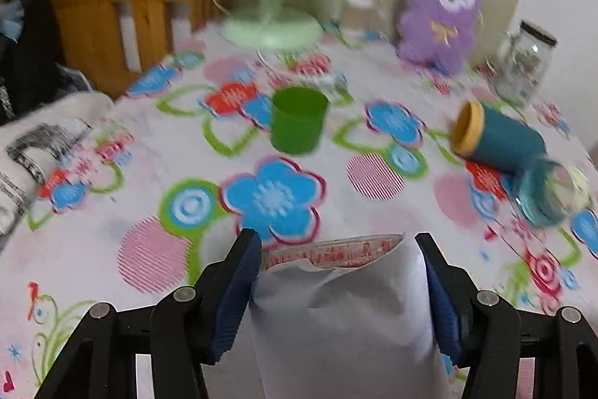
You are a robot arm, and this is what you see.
Treating the picture as a map oriented with south at the top, which is further south: the white paper-wrapped cup seen at <340, 322> or the green plastic cup seen at <299, 126>?
Answer:
the green plastic cup
In pixel coordinates with the origin at the top-left and y increasing downward, which has the larger y value: the green plastic cup seen at <299, 126> or the white paper-wrapped cup seen at <340, 322>?
Answer:
the white paper-wrapped cup
If the camera moved only as far as the white paper-wrapped cup seen at <340, 322> is away, would it still fall short of the green plastic cup seen at <299, 126>?
Answer:
yes
